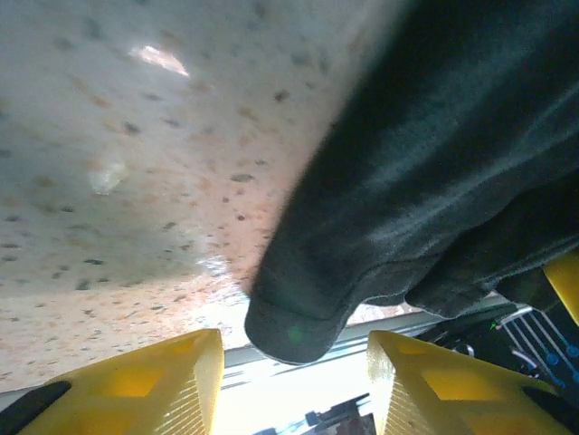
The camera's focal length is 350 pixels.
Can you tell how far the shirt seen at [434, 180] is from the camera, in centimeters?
8.1 centimeters, roughly.
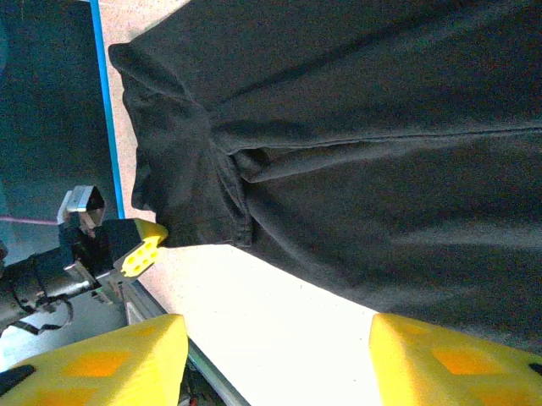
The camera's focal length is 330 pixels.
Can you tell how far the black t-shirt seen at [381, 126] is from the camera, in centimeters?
18.0 centimeters, roughly.
